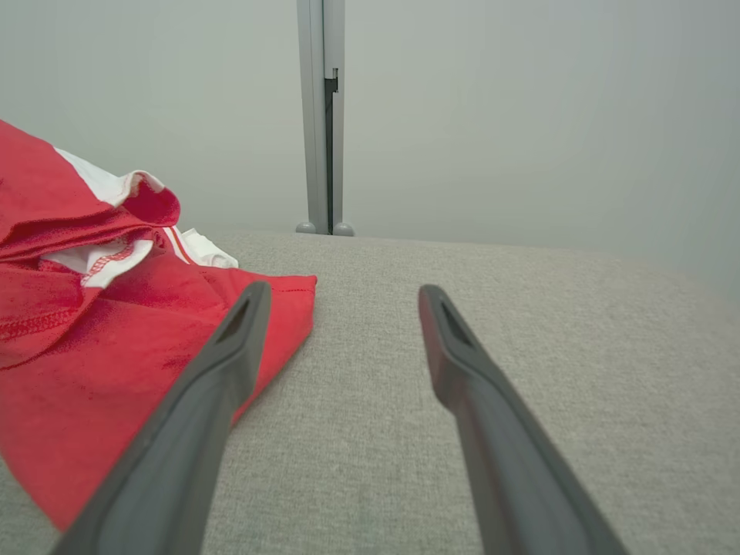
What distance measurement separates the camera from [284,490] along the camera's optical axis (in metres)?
0.169

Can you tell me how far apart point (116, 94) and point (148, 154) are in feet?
0.347

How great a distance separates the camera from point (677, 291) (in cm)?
34.2

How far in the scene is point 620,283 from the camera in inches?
13.56

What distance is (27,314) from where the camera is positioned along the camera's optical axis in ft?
0.543

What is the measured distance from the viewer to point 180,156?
25.60 inches

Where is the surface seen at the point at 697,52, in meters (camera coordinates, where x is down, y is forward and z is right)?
(-0.310, 0.513, 0.452)

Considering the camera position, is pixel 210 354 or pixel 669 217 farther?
pixel 669 217

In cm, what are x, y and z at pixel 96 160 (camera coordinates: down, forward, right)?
(-21.9, 66.6, -50.9)

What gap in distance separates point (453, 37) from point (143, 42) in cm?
47.3

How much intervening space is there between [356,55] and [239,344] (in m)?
0.586

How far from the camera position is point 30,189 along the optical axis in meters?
0.186

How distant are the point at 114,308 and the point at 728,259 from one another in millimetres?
901

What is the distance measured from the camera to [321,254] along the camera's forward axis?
14.17 inches

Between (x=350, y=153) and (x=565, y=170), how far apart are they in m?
0.350

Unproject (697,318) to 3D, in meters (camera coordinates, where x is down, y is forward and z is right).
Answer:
(0.033, 0.305, 0.261)

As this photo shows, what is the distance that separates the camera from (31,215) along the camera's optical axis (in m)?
0.179

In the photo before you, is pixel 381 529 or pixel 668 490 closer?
pixel 381 529

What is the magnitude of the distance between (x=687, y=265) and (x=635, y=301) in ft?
1.643

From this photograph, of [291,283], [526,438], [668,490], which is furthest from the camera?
[291,283]

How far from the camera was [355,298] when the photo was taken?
0.293 meters

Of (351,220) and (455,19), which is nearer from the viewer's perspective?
(455,19)

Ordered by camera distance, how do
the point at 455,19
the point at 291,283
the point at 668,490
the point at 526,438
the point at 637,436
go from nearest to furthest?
the point at 526,438 < the point at 668,490 < the point at 637,436 < the point at 291,283 < the point at 455,19
